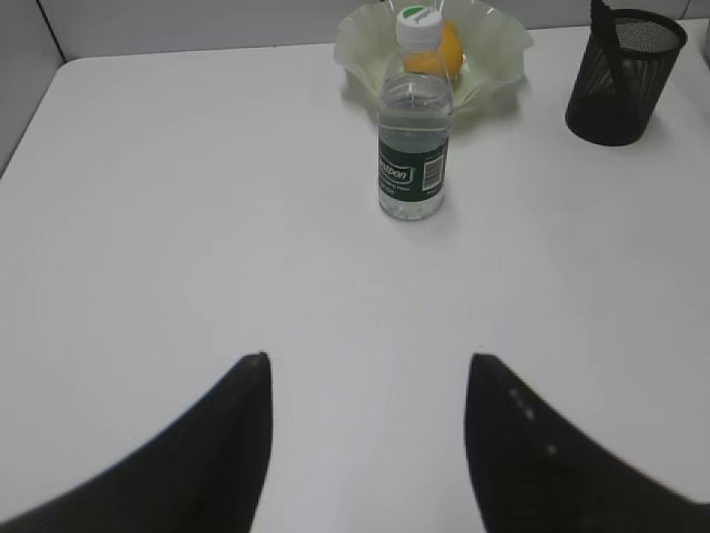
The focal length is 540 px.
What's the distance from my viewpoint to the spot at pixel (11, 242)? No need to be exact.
roughly 475 mm

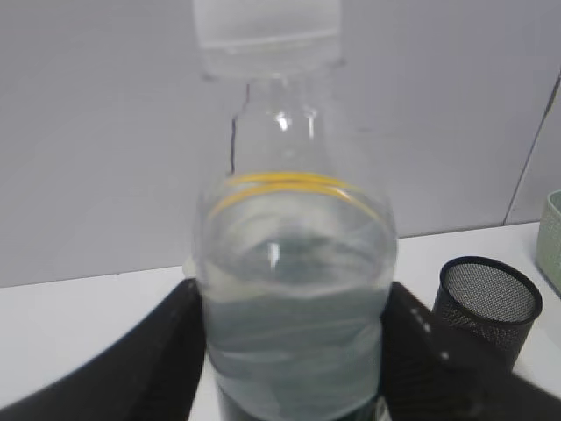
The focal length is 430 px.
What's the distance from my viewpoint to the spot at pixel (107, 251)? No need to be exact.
roughly 492 mm

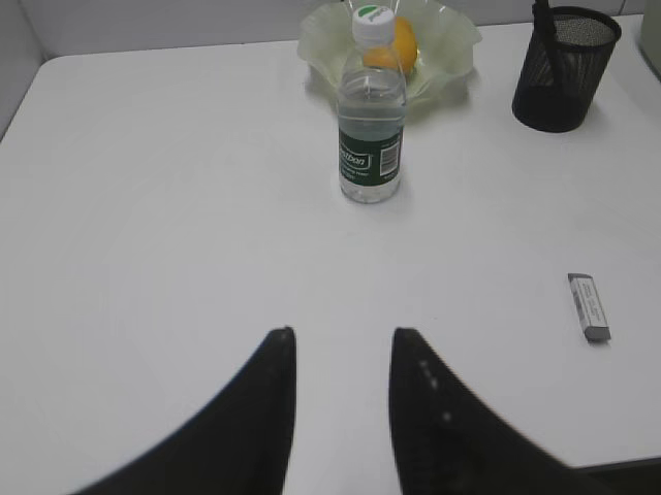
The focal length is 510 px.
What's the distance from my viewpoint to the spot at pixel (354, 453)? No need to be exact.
roughly 333 mm

